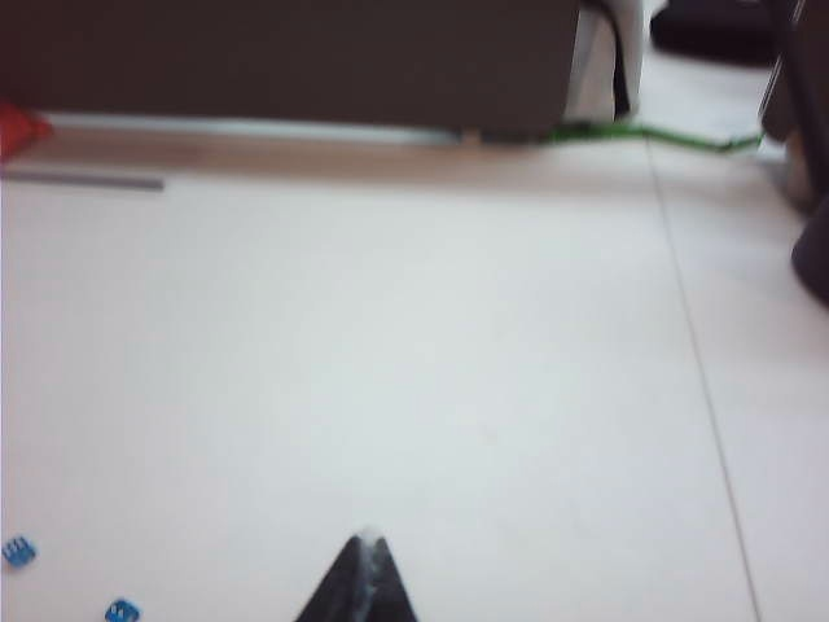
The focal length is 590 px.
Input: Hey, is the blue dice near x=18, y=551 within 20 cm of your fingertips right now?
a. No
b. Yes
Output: a
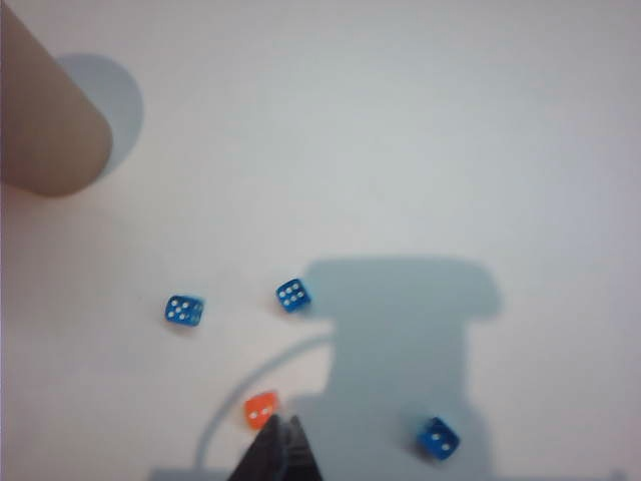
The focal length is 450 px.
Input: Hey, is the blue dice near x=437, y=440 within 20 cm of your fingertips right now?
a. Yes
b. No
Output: a
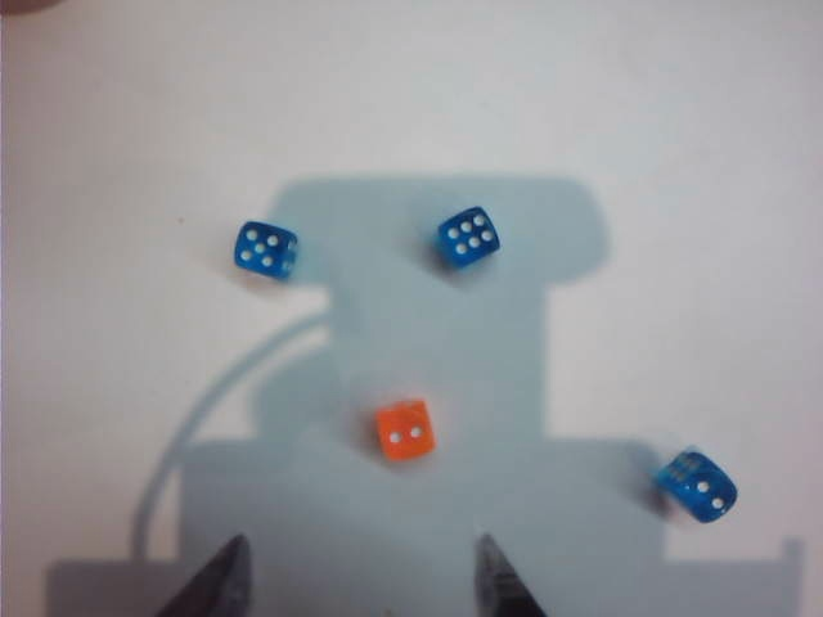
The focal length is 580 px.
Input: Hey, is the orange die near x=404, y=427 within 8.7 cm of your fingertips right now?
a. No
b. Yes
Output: b
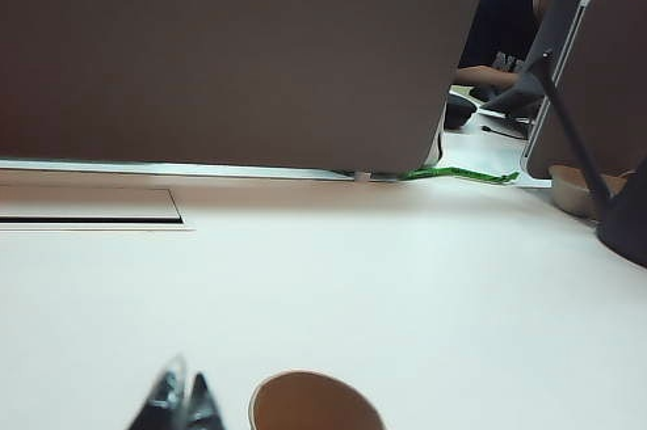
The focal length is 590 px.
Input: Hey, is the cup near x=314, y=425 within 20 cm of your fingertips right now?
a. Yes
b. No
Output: b
